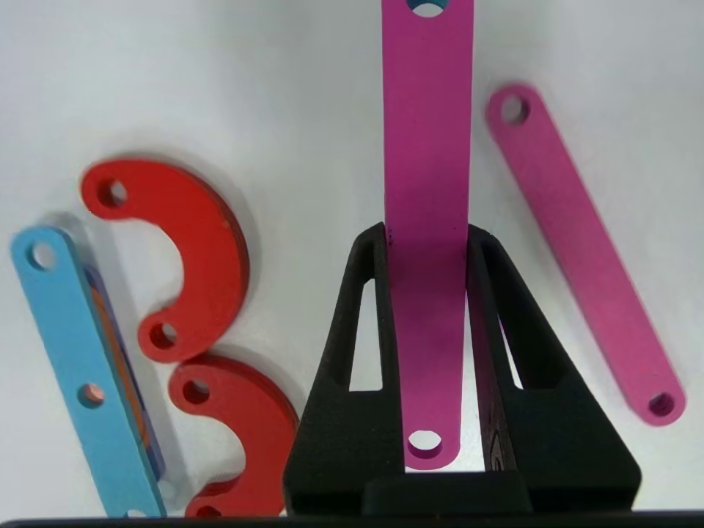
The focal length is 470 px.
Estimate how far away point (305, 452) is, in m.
0.070
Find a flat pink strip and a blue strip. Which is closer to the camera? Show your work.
Flat pink strip: at (428, 146), depth ≈ 11.4 cm
Blue strip: at (85, 374), depth ≈ 16.1 cm
Comparison: 11.4 < 16.1
Closer to the camera: flat pink strip
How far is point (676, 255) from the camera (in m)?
0.160
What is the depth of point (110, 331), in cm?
16.5
